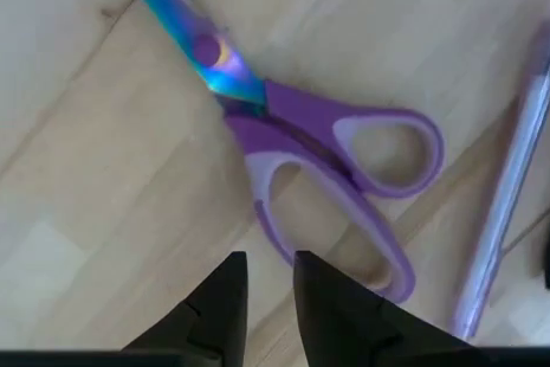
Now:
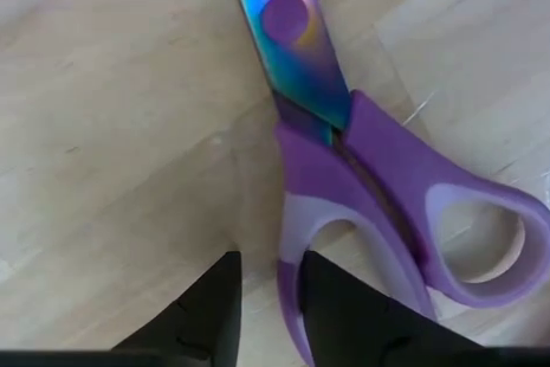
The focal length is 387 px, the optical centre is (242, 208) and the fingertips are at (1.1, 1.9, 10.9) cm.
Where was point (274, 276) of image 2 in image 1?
[256, 217]
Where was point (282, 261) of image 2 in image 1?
[256, 201]
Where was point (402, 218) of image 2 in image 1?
[325, 150]
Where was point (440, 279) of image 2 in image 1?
[365, 184]
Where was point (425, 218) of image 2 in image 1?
[338, 144]
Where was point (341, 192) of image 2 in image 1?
[276, 144]
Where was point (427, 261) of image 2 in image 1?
[352, 173]
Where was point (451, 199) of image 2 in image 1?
[355, 128]
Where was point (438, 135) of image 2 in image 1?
[335, 90]
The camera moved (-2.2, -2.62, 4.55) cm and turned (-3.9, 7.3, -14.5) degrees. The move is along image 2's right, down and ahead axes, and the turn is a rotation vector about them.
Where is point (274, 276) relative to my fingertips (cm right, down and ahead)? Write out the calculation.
Match in image 1: (256, 217)
Lens distortion: small
Without the rotation = (256, 217) rotated by (3.9, -7.3, 14.5) degrees = (208, 188)
Parallax in y = 188 − 276 = -88 px
Pixels from centre = 188 − 208 = -20 px
Depth = (focal length × move down − pixels from centre × move ahead) ÷ parallax = (387 × (-2.62) − (-20) × 4.55) ÷ (-88) = (-1013.94 − (-91)) ÷ (-88) = -922.94 ÷ (-88) = 10.5 cm
Right of the camera = (x − centre x) × depth ÷ focal length = (274 − 242) × 10.5 ÷ 387 = 0.9 cm
Down from the camera = (y − centre y) × depth ÷ focal length = (276 − 208) × 10.5 ÷ 387 = 1.8 cm
From the fingertips = (right, down, depth) − fingertips = (0.9, 1.8, 10.5) − (1.1, 1.9, 10.9) = (-0.2, -0.1, -0.4) cm
If I closed now, would that point be between the fingertips? yes
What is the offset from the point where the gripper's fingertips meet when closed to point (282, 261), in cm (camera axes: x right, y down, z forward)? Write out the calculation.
Match in image 1: (256, 201)
Lens distortion: small
Without the rotation = (256, 201) rotated by (3.9, -7.3, 14.5) degrees = (212, 172)
Parallax in y = 172 − 261 = -89 px
Pixels from centre = 172 − 208 = -36 px
Depth = (focal length × move down − pixels from centre × move ahead) ÷ parallax = (387 × (-2.62) − (-36) × 4.55) ÷ (-89) = (-1013.94 − (-163.8)) ÷ (-89) = -850.14 ÷ (-89) = 9.6 cm
Right of the camera = (x − centre x) × depth ÷ focal length = (282 − 242) × 9.6 ÷ 387 = 1.0 cm
Down from the camera = (y − centre y) × depth ÷ focal length = (261 − 208) × 9.6 ÷ 387 = 1.3 cm
From the fingertips = (right, down, depth) − fingertips = (1.0, 1.3, 9.6) − (1.1, 1.9, 10.9) = (-0.1, -0.6, -1.3) cm
If I closed now, would that point be between the fingertips? maybe
